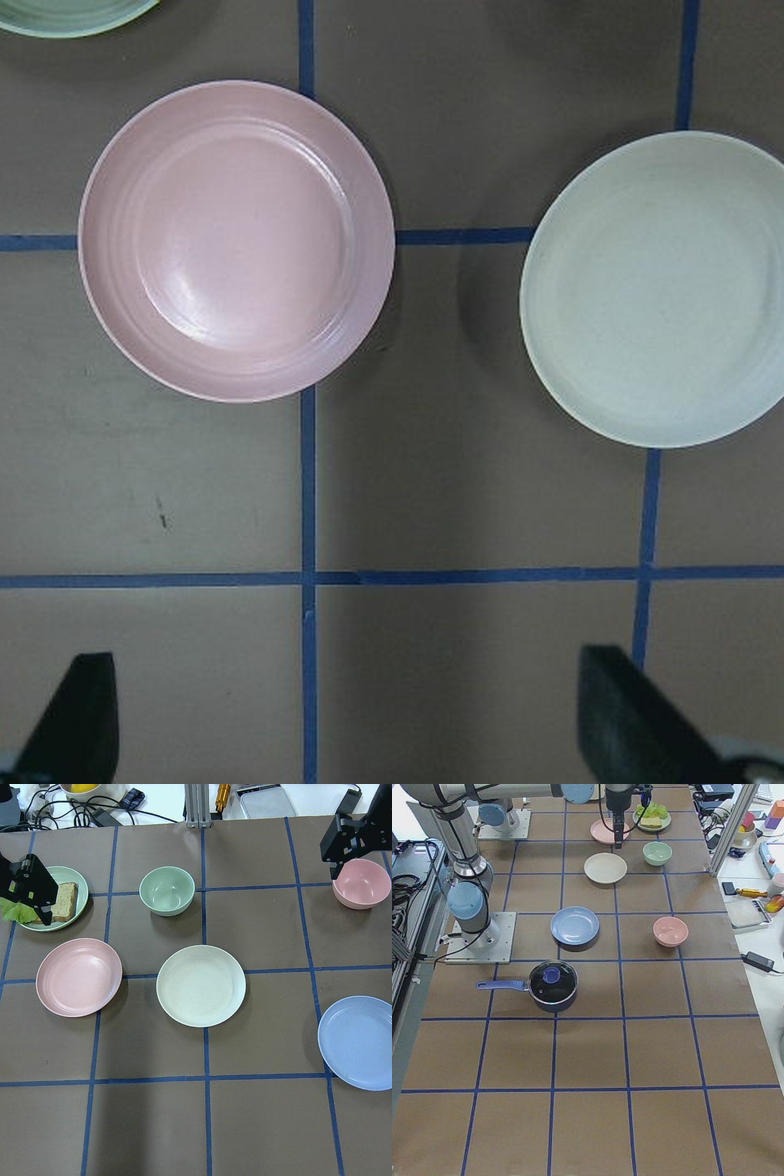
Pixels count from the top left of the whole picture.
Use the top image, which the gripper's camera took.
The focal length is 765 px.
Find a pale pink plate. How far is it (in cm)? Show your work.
Location: (234, 241)
Edge pixels: (236, 81), (236, 402)
Span in pixels = 402 - 81 = 321 px
True span ≈ 20.6 cm
Distance from the camera = focal length × true span / span in pixels = 765 × 20.6 / 321 = 49.1 cm
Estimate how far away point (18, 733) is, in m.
0.585
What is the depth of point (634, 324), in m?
0.507
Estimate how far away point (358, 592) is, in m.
0.558
